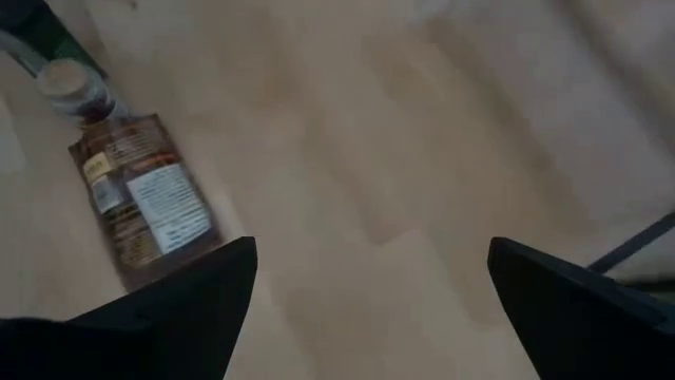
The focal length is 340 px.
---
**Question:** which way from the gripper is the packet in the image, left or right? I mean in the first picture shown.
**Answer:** Left.

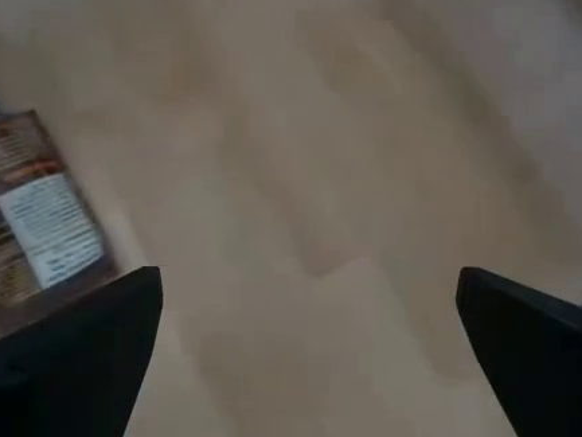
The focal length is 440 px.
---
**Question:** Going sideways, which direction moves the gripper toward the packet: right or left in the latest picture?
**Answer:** Left.

